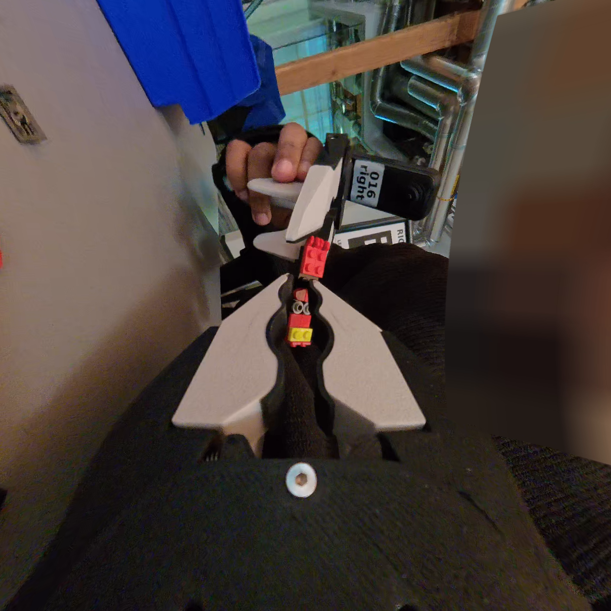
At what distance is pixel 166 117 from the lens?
0.877ft

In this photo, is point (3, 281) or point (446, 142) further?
point (446, 142)

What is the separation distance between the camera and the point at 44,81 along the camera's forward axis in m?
0.116

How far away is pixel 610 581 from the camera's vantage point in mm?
159

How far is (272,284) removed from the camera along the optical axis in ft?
0.402

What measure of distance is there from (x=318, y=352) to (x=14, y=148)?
23.3cm

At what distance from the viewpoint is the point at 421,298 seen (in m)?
0.305

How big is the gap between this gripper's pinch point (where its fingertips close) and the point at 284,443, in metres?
0.119

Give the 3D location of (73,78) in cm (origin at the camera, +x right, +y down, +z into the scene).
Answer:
(-12.4, -12.2, 13.7)

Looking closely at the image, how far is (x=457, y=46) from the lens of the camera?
99.62 inches

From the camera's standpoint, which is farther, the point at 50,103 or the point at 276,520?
the point at 50,103

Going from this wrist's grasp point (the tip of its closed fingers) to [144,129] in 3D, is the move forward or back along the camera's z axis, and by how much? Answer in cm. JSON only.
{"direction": "forward", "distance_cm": 5.4}

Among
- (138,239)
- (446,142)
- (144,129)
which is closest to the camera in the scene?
(138,239)

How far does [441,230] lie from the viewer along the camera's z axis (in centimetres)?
298.3

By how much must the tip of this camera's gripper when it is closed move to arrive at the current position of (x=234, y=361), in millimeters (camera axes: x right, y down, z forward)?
(-23, 32, -71)

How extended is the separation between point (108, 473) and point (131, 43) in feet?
0.997

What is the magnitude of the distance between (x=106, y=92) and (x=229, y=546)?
245mm

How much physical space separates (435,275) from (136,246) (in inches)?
12.64

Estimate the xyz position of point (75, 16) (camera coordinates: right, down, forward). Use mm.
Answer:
(-140, -175, 155)

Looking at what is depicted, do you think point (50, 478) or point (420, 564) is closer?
point (420, 564)

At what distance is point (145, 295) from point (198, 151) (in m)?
0.316

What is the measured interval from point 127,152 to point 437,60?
3237mm

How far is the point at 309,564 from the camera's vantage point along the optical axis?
0.132 ft

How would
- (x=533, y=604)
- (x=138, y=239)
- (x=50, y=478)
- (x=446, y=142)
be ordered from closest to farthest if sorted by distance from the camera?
(x=533, y=604) < (x=50, y=478) < (x=138, y=239) < (x=446, y=142)

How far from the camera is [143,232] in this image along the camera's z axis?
16.1 centimetres

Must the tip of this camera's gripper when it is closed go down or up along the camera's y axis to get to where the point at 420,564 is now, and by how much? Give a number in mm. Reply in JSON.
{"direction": "down", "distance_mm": 55}

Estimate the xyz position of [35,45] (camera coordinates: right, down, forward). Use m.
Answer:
(-0.123, -0.119, 0.117)
